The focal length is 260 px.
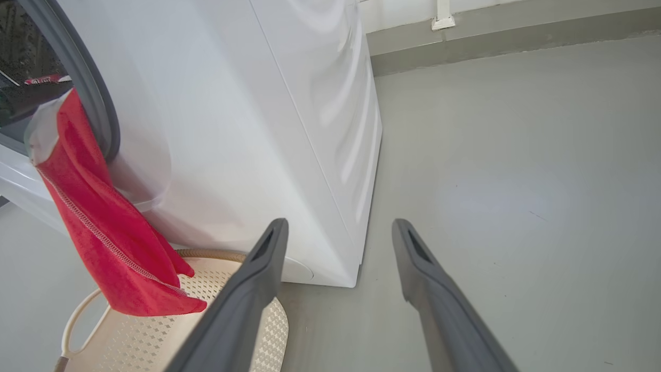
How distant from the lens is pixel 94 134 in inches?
10.22

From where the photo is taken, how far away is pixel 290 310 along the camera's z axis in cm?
41.8

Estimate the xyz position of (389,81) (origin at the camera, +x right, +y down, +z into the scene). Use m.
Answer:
(0.190, -0.334, 0.835)

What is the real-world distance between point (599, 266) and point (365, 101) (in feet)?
1.367

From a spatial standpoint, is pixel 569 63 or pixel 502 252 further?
pixel 569 63

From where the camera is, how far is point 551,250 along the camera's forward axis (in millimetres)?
363

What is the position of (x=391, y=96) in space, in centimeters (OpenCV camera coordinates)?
(18.0, -26.3, 77.0)

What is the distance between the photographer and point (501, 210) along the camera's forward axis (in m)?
0.427

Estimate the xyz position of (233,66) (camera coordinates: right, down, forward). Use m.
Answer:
(-0.060, -0.074, 0.160)

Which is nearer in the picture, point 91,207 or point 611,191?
point 91,207

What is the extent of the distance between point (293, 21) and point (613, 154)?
56.8 centimetres

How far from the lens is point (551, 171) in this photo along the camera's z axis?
0.447 m

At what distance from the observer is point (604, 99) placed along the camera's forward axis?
1.707ft

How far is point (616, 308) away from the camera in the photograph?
0.295m

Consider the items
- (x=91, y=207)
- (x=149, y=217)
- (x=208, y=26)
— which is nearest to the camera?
(x=208, y=26)

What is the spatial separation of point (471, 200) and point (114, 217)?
0.517 meters

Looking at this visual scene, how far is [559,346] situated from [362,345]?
0.232 meters

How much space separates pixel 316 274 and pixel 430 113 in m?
0.506

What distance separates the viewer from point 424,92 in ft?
2.405

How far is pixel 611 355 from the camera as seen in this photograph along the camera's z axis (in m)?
0.269

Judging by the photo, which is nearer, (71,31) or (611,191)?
(71,31)

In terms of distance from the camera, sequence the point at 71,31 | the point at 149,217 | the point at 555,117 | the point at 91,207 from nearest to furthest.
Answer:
the point at 71,31
the point at 91,207
the point at 149,217
the point at 555,117

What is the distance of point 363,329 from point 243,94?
1.127ft
